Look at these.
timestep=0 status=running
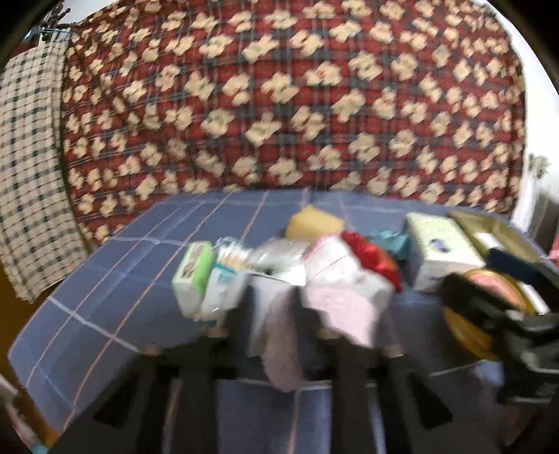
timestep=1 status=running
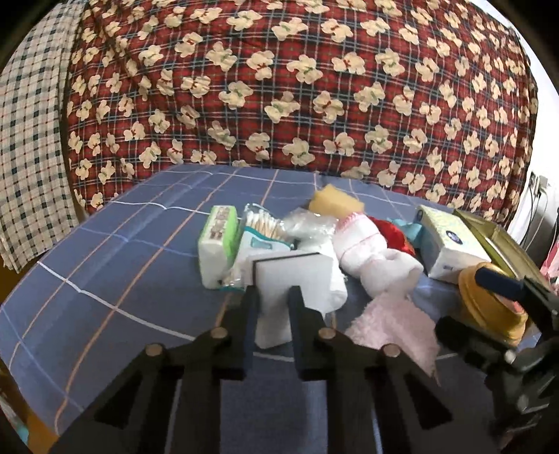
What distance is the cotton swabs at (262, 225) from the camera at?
Somewhere near 19.9 centimeters.

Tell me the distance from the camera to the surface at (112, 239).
Close to 21.3 centimeters.

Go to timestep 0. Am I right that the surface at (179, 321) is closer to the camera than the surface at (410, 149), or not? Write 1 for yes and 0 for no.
1

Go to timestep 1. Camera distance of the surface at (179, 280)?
About 17.9 centimeters.

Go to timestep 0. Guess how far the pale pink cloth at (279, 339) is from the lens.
Close to 10.5 centimeters.

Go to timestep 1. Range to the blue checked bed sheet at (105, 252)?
19.2 centimeters, roughly.

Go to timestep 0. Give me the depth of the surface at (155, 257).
Close to 28.1 centimeters.

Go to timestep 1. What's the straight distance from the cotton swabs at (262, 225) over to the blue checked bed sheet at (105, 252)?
Close to 18.8 centimeters.

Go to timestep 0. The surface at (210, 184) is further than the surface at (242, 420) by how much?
I'd say 44.1 centimeters.

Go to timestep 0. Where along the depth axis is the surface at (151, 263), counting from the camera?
Somewhere near 26.6 centimeters.

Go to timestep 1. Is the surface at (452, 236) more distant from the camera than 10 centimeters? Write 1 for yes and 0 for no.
1

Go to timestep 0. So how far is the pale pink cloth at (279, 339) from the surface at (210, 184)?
Around 51.6 centimeters, point to point.

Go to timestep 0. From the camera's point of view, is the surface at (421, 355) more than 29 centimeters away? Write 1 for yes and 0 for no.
0

